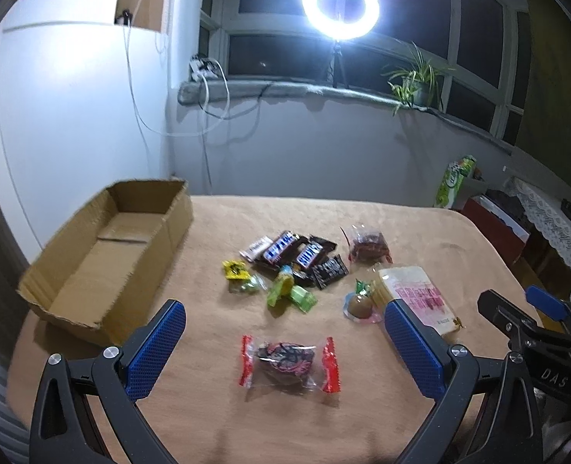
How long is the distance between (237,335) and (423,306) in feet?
0.626

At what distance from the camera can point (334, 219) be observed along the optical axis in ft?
1.261

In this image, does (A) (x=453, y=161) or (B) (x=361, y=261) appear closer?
(B) (x=361, y=261)

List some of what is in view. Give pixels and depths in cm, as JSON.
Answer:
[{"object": "cardboard box", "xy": [97, 253], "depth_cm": 26.7}, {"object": "red-ended wrapped cake", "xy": [289, 363], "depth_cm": 16.7}]

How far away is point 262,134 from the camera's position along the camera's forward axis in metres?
0.736

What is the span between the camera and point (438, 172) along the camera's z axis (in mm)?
826

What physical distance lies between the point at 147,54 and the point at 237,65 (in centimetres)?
92.5

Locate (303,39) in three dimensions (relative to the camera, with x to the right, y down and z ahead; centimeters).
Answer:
(10.6, -117.0, 107.7)

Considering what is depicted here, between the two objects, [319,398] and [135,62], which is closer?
[319,398]

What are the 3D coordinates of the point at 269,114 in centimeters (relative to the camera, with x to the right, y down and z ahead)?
(-5.0, -37.8, 69.6)

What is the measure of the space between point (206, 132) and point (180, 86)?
0.192 m

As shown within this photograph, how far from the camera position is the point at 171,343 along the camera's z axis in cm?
8.7

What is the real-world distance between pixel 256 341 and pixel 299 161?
27.16 inches

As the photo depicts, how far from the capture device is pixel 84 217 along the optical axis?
262 mm

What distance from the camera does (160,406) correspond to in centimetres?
13.9

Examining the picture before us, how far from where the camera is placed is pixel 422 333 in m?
0.074

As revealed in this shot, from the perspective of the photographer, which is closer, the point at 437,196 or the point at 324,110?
the point at 324,110

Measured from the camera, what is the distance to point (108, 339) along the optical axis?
0.140m
